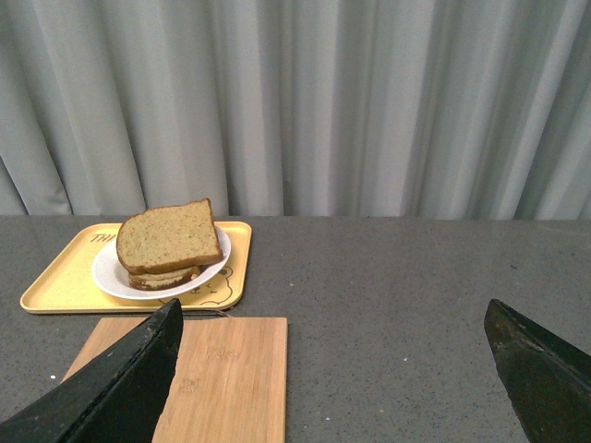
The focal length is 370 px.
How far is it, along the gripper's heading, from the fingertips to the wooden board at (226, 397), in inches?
Looks like 6.1 in.
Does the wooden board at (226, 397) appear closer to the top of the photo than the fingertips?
No.
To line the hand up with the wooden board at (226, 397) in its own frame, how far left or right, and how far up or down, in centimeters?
It's 7.8 cm to the left and 26.4 cm down.
